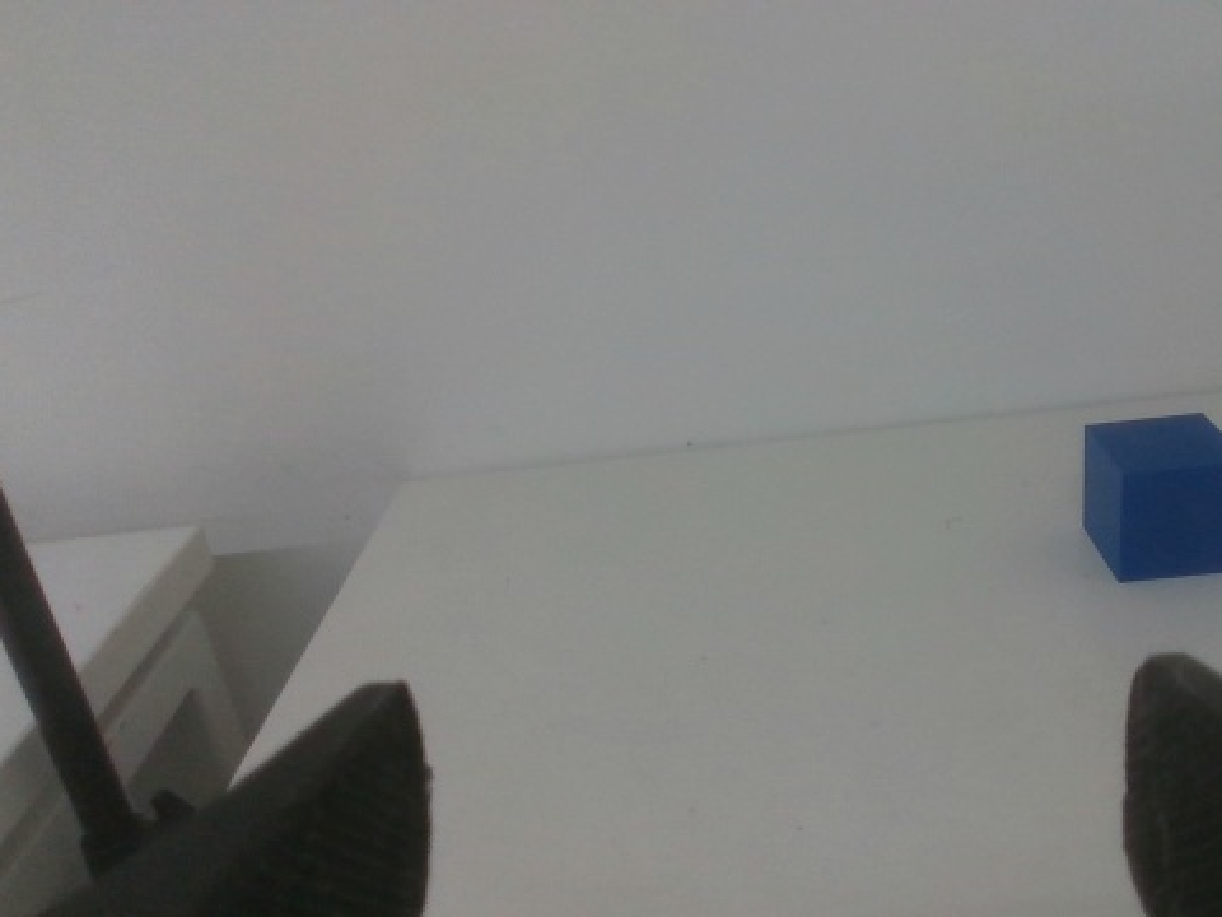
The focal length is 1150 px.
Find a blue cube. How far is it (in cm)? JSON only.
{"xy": [1164, 467], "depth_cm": 45.8}
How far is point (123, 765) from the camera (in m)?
0.531
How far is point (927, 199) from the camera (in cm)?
59.6
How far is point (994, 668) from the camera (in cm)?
43.7
